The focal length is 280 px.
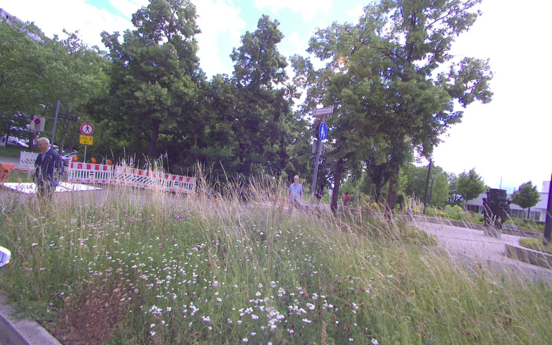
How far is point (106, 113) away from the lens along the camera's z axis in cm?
1572

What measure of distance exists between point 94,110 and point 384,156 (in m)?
16.1

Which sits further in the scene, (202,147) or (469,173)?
(469,173)

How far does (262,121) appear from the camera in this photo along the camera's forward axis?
18799 mm

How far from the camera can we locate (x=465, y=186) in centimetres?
3147

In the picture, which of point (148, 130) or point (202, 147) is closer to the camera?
point (202, 147)

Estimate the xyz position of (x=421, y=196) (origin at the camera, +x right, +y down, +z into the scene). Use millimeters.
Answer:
(37456, 4065, 73870)

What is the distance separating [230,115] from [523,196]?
34105 millimetres

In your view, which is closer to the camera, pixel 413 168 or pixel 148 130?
pixel 148 130

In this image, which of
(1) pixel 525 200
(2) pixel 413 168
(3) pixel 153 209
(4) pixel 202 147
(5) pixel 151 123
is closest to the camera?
(3) pixel 153 209

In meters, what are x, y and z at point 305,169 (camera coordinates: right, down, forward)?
(4.04, -1.56, 41.21)

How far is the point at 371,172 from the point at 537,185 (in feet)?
62.3

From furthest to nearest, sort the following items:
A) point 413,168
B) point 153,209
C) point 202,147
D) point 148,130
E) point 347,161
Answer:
point 413,168
point 148,130
point 202,147
point 347,161
point 153,209

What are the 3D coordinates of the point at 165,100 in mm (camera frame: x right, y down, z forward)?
(-6063, -4157, 15325)

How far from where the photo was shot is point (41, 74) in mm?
29815

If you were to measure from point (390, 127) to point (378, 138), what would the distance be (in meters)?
3.19

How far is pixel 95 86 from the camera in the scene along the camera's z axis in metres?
18.4

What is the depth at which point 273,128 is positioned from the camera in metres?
18.5

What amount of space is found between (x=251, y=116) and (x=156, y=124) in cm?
613

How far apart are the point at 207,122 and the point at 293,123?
24.3 meters

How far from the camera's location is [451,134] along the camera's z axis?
24.6 metres

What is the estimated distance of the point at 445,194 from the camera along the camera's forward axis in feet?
136

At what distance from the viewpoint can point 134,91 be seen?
15.8m
